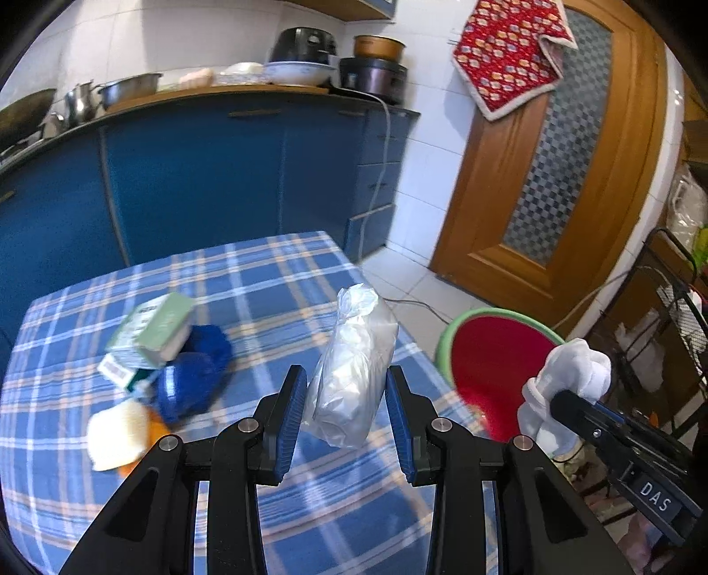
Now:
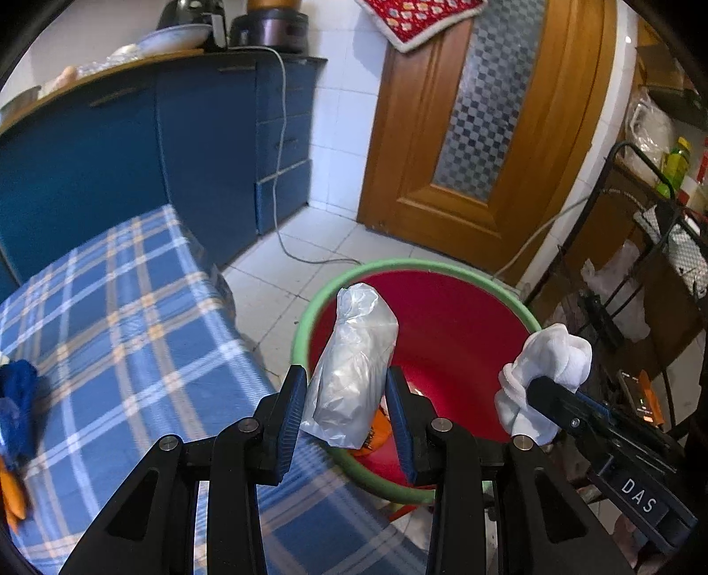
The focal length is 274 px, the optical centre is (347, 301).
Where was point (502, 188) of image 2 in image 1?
[560, 254]
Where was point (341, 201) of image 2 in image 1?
[417, 248]
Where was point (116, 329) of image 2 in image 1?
[312, 321]
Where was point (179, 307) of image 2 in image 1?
hidden
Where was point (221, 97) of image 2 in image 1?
[335, 137]
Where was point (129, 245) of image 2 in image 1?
[298, 257]
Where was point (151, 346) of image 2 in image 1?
hidden
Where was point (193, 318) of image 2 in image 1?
hidden
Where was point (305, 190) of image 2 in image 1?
[386, 232]
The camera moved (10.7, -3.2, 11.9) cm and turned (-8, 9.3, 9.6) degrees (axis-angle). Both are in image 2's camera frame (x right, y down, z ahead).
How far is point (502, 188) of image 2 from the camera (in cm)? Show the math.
Same point in image 1: (560, 254)
Lens distortion: too large to triangulate
Depth by eye ≈ 91.1 cm
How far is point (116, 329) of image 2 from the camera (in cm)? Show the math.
Same point in image 1: (312, 321)
Lens distortion: too large to triangulate
Depth by eye ≈ 16.5 cm
